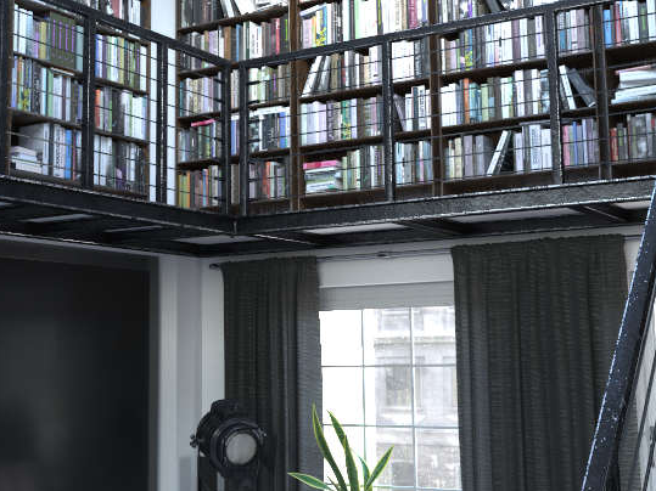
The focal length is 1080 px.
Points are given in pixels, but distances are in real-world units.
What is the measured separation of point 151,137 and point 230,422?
73.5 inches

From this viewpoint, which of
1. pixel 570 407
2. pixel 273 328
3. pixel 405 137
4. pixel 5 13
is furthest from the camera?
pixel 273 328

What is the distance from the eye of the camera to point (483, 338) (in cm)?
574

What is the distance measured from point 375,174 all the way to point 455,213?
1106 millimetres

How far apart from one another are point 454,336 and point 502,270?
56 centimetres

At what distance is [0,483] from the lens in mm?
5494

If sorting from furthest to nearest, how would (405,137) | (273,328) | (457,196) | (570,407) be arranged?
(273,328)
(405,137)
(570,407)
(457,196)

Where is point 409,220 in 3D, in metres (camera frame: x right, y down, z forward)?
(0.39, -0.12, 5.12)

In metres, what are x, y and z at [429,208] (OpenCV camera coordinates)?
(0.47, -0.17, 5.04)

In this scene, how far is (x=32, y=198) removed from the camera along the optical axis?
4.39 m

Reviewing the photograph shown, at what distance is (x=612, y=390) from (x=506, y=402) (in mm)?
3890

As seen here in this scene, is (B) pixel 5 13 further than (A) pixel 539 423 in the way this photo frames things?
No

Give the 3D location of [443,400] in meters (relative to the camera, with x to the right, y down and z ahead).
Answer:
(0.65, 0.87, 6.09)

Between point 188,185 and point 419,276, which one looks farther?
point 188,185

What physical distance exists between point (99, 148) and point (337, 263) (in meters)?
1.55

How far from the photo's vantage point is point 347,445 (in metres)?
5.88

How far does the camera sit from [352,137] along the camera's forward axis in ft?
19.9

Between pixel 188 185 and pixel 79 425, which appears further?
pixel 188 185

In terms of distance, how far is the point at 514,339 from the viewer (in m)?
5.62

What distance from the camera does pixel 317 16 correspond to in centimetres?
625

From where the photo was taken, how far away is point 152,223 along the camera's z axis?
5049mm

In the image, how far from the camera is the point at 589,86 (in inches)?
215

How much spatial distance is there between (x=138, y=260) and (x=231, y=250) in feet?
1.91
